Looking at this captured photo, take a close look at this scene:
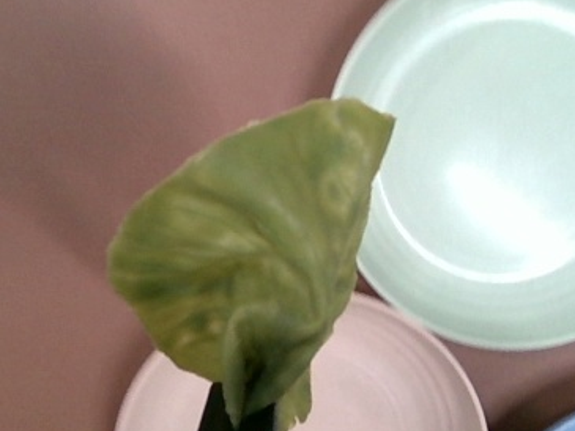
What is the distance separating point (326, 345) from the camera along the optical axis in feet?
1.083

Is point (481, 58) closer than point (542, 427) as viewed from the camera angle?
Yes

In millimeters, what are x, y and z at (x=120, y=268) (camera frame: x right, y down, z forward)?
(-38, 12, 139)

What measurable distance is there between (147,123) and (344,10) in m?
0.118

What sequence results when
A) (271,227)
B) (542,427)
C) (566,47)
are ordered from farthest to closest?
(542,427) > (566,47) > (271,227)

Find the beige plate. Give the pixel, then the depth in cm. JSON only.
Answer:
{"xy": [388, 398], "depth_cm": 33.4}

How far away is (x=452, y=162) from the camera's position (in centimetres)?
31.7

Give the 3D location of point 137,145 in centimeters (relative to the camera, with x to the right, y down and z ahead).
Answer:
(-7.9, -3.7, 32.0)

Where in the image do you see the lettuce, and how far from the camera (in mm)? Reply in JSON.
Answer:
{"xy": [255, 241], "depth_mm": 135}

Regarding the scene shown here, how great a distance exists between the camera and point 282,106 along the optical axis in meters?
0.318

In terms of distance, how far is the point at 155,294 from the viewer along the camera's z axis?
140 mm

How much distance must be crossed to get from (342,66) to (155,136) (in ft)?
0.342

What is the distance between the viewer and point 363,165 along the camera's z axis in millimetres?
140

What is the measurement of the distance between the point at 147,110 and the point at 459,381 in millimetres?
219

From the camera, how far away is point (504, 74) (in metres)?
0.310

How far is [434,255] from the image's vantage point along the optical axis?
0.323m

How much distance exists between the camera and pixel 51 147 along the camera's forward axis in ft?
1.048

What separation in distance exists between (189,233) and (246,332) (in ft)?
0.083

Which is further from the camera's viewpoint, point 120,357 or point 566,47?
point 120,357
